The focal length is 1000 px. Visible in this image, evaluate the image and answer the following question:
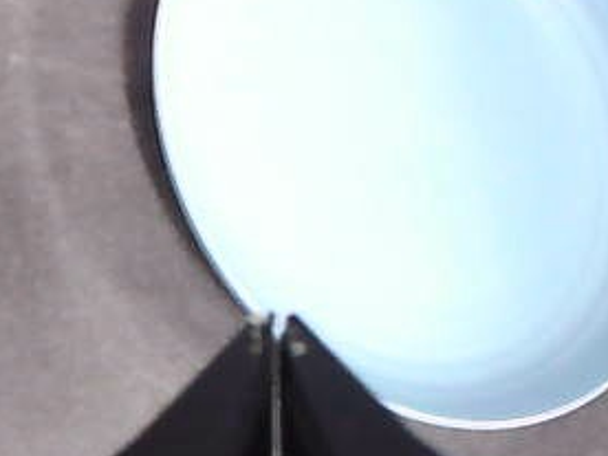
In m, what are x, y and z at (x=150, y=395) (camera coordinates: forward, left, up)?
(0.281, 0.042, -0.046)

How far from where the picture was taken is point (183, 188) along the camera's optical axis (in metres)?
0.290

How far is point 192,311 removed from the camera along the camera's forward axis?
0.292 m

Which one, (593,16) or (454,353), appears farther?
(593,16)

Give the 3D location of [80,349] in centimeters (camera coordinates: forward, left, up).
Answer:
(27.6, 6.1, -3.3)

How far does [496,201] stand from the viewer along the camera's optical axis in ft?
1.139

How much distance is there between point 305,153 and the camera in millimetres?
317

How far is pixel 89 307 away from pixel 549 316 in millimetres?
153

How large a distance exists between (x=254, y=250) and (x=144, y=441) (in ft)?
0.670

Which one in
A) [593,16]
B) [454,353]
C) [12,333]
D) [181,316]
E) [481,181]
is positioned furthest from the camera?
[593,16]

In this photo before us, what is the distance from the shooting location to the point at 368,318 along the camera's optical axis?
31.3cm

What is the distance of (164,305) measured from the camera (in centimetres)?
28.9

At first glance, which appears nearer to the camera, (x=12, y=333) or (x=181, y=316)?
(x=12, y=333)

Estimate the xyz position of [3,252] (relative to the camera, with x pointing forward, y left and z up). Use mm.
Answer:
(272, 82, -7)

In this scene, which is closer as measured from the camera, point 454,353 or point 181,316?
point 181,316

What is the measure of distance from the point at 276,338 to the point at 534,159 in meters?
0.245

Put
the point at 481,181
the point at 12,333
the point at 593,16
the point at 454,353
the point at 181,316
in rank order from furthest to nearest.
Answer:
the point at 593,16 → the point at 481,181 → the point at 454,353 → the point at 181,316 → the point at 12,333

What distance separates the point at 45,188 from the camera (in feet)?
0.923

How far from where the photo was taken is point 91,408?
27.3 centimetres

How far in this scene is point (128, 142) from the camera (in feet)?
0.971

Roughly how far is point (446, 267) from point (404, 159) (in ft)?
0.125

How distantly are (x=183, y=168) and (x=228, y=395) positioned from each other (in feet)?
0.634

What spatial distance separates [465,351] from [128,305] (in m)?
0.109
